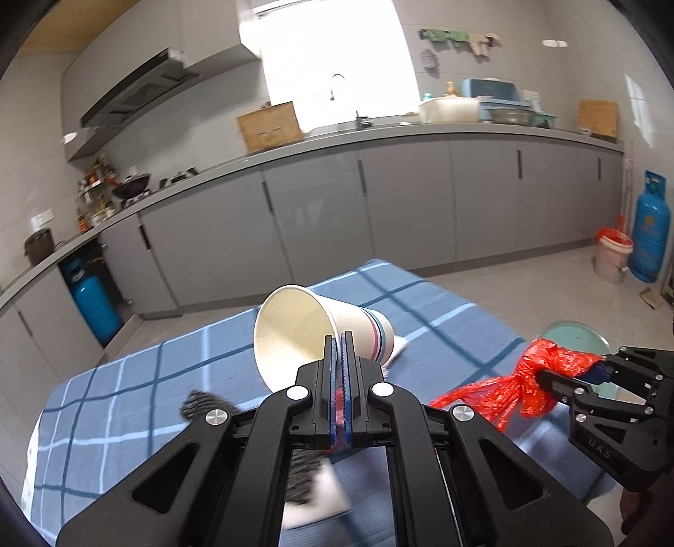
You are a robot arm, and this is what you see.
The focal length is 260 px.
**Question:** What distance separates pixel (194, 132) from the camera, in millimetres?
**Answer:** 1438 mm.

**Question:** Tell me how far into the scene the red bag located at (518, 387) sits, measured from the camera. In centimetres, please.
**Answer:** 14.8 cm.

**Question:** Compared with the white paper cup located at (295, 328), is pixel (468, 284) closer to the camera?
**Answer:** Nope.

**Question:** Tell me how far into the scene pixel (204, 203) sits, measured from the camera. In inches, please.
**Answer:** 44.8 in.

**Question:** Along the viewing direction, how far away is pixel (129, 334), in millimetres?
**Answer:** 1393 mm.

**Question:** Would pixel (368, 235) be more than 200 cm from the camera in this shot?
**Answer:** Nope.

